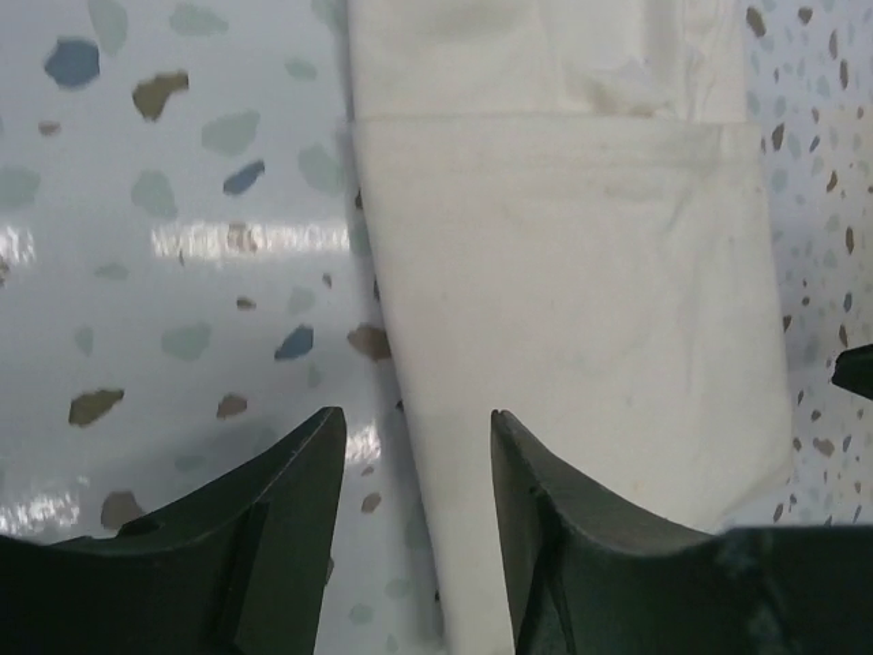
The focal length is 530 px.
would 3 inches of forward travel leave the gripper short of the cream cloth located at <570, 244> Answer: yes
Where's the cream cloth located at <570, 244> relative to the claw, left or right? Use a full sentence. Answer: With respect to the fingers, the cream cloth located at <570, 244> is located on the right.
